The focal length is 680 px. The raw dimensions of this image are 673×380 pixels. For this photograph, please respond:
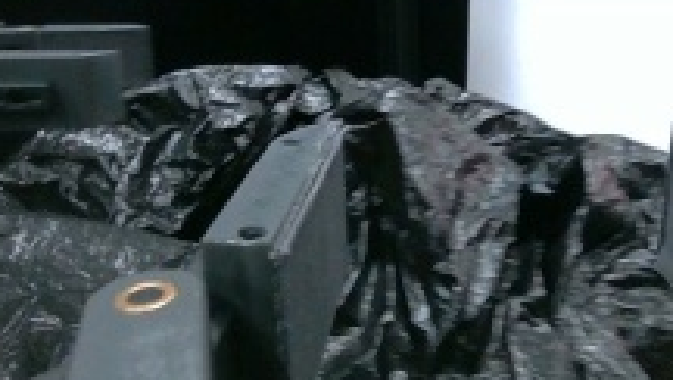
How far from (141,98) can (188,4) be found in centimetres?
134.6

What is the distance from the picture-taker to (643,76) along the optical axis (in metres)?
1.531

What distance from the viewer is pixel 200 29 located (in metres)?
1.549

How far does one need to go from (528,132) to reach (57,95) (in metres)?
0.152

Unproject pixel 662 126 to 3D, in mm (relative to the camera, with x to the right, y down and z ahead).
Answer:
(789, -151, 1538)

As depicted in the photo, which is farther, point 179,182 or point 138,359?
point 179,182

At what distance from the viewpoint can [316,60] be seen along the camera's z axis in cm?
176.3

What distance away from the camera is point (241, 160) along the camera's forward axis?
0.232m

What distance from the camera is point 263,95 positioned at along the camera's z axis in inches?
9.53

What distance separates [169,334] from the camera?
6.7cm

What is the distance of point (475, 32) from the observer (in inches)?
74.96

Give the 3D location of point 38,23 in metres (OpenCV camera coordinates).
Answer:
(-0.547, -0.315, 1.341)

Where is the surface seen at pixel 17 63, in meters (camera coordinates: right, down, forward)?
(-0.096, -0.039, 0.222)

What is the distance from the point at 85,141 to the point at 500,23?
1734 mm

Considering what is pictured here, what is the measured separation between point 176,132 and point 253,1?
56.79 inches

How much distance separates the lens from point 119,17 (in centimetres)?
143.2

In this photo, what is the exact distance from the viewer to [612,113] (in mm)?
1636

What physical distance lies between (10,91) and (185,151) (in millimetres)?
53

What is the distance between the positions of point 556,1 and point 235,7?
2.613ft
